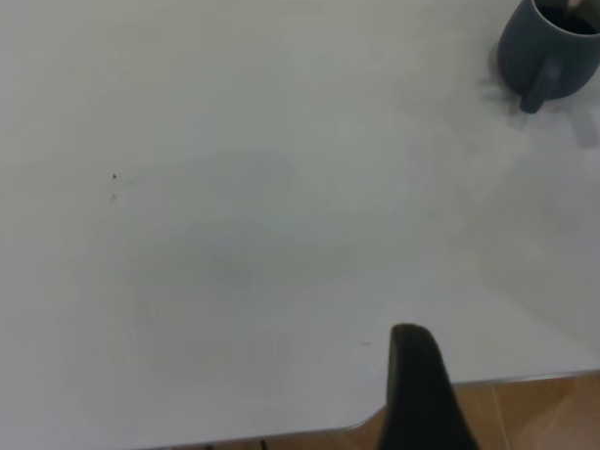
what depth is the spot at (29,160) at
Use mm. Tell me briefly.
543 millimeters from the camera.
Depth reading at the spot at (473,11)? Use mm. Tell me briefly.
Somewhere near 637 millimeters.
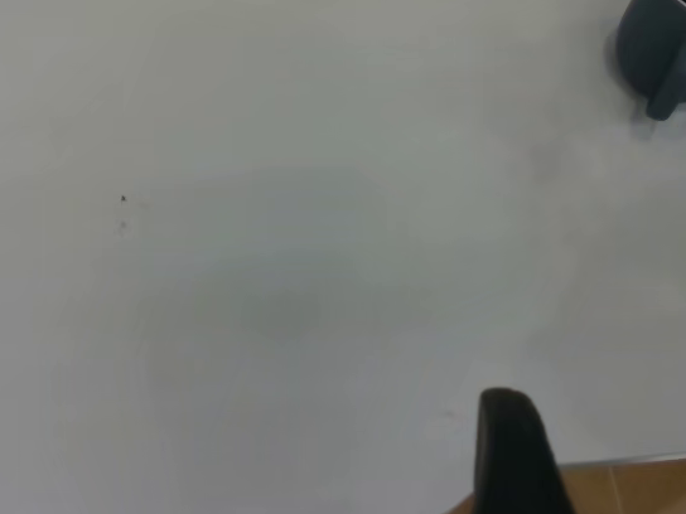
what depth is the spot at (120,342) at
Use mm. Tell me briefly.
495 millimeters from the camera.
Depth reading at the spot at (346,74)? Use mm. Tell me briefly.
Somewhere near 591 millimeters.
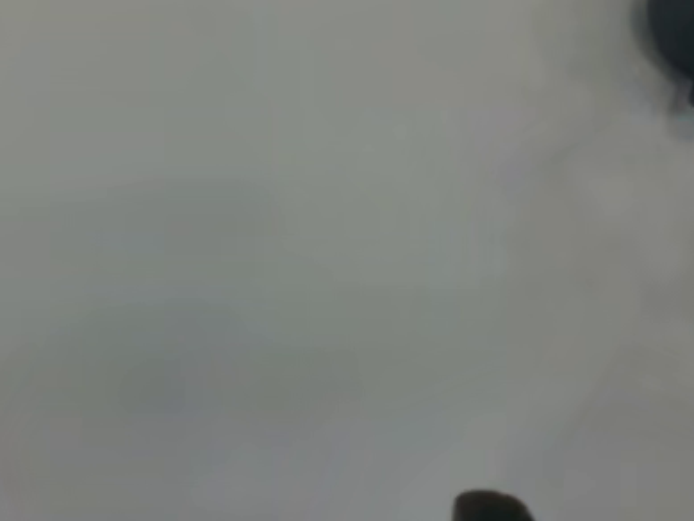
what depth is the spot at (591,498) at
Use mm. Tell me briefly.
486 millimeters from the camera.
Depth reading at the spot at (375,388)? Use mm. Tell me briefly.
Somewhere near 504 millimeters.
